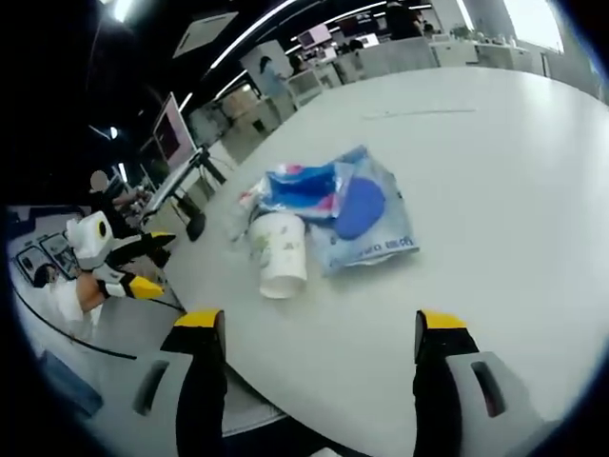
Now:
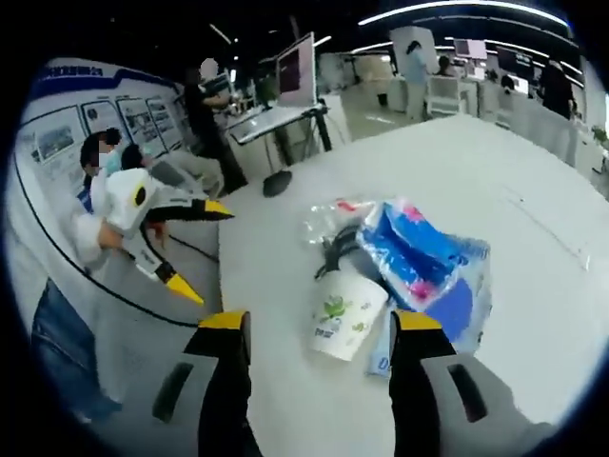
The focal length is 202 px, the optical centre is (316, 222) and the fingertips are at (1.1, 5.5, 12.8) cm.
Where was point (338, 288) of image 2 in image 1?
[256, 232]
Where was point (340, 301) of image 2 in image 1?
[261, 238]
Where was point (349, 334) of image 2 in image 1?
[284, 254]
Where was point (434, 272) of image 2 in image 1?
[329, 186]
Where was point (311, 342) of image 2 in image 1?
[260, 280]
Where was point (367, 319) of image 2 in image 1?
[292, 238]
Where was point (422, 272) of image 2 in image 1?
[322, 193]
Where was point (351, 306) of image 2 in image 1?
[271, 235]
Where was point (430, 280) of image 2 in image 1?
[330, 193]
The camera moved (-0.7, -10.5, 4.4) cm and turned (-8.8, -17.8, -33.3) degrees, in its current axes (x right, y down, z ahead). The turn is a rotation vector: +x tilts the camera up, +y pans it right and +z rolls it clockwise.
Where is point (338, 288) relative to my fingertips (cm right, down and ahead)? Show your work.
Match in image 1: (256, 232)
Lens distortion: small
Corrected for the turn = (256, 232) rotated by (8.8, 17.8, 33.3) degrees = (330, 186)
Shift in y = 186 - 288 = -102 px
Pixels from centre = 186 - 222 = -36 px
Depth = (focal length * move down - pixels from centre * move ahead) / shift = (202 * (-10.5) - (-36) * 4.4) / (-102) = (-2121 - (-158.4)) / (-102) = -1962.6 / (-102) = 19.2 cm
Right of the camera: about 2.2 cm
Down from the camera: about 6.6 cm
Offset = (right, down, depth) - fingertips = (2.2, 6.6, 19.2) - (1.1, 5.5, 12.8) = (1.1, 1.1, 6.4) cm
Between the fingers? no
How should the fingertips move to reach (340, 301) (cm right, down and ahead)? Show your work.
Match in image 1: (261, 238)
Lens distortion: small
Corrected for the turn = (261, 238) rotated by (8.8, 17.8, 33.3) degrees = (331, 194)
Shift in y = 194 - 301 = -107 px
Pixels from centre = 194 - 222 = -28 px
Depth = (focal length * move down - pixels from centre * move ahead) / shift = (202 * (-10.5) - (-28) * 4.4) / (-107) = (-2121 - (-123.2)) / (-107) = -1997.8 / (-107) = 18.7 cm
Right of the camera: about 2.3 cm
Down from the camera: about 7.8 cm
Offset = (right, down, depth) - fingertips = (2.3, 7.8, 18.7) - (1.1, 5.5, 12.8) = (1.2, 2.3, 5.9) cm
Between the fingers? no
